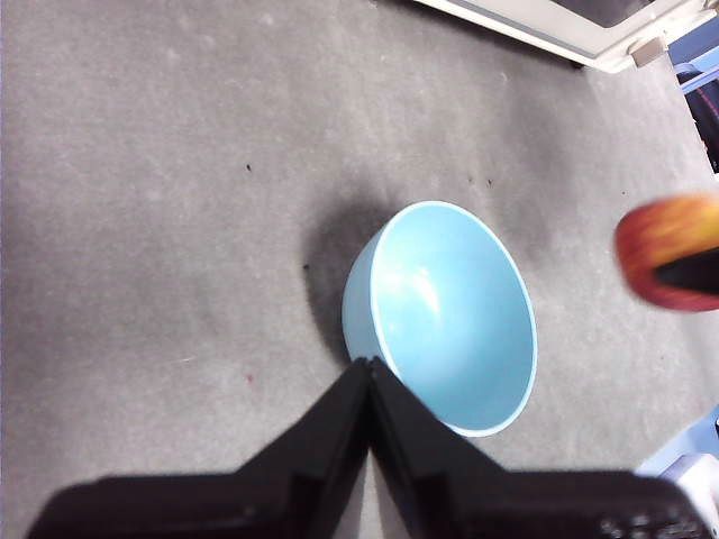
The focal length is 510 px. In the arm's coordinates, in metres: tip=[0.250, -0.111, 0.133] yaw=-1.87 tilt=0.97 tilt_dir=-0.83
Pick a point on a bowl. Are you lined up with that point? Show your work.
Bowl: at (444, 314)
Where the gripper would land if lowered vertically: (193, 444)
Gap right in the image ~ 0.143 m
Gap up in the image ~ 0.085 m
Image right, in the arm's axes = (cos(yaw), sin(yaw)) = (cos(-1.87), sin(-1.87)) = (-0.295, -0.956)
Image up, in the arm's axes = (-sin(yaw), cos(yaw)) = (0.956, -0.295)
Move = gap right * image right + gap up * image up = 0.143 * (-0.295, -0.956) + 0.085 * (0.956, -0.295) = (0.039, -0.162) m
Goal = tip + move = (0.250, -0.111) + (0.039, -0.162) = (0.289, -0.273) m
Distance to move = sqrt(0.039**2 + (-0.162)**2) = 0.167 m
Lined up (within 0.02 m)? 0.167 >= 0.02, so no
